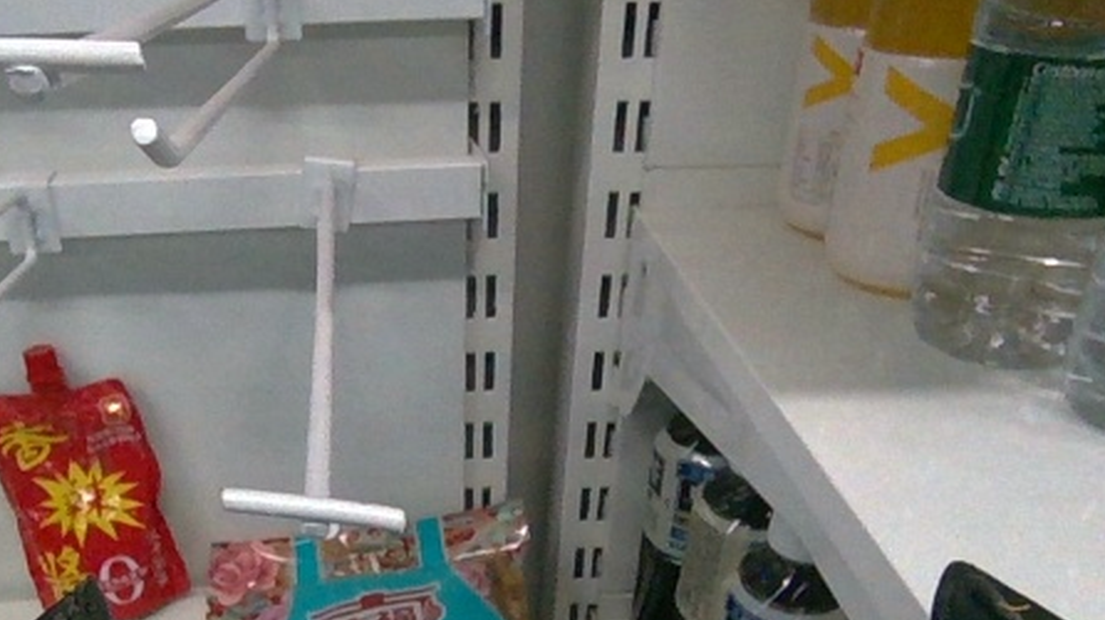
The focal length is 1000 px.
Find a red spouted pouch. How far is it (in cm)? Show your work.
Location: (75, 462)
Opposite edges: (12, 509), (154, 457)
Span in the image = √((154 - 12)² + (509 - 457)²) = 151 px
Physical span ≈ 8.6 cm
Depth = focal length · physical span / span in the image = 1000 · 8.6 / 151 = 57.0 cm
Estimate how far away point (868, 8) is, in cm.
42.7
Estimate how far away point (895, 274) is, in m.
0.428
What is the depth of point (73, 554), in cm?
57.7
